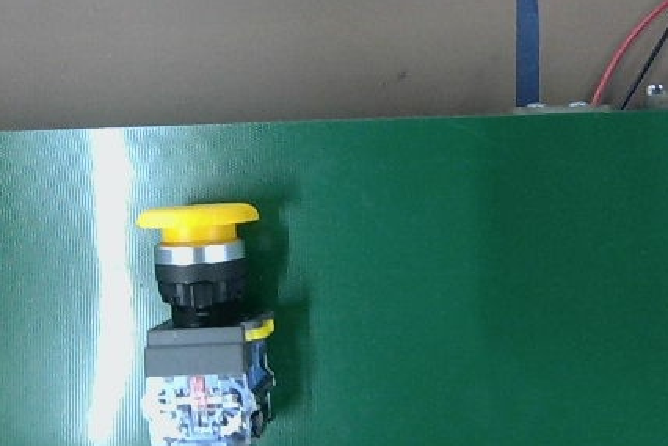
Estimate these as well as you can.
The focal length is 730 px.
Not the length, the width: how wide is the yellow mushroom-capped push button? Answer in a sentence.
Edge to edge, the yellow mushroom-capped push button spans 1.3 centimeters.
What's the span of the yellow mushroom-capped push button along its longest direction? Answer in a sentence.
Along its longest axis, the yellow mushroom-capped push button measures 3.3 centimeters.
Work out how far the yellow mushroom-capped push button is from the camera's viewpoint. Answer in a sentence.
Seen from the camera, the yellow mushroom-capped push button lies at a depth of 24.1 centimeters.
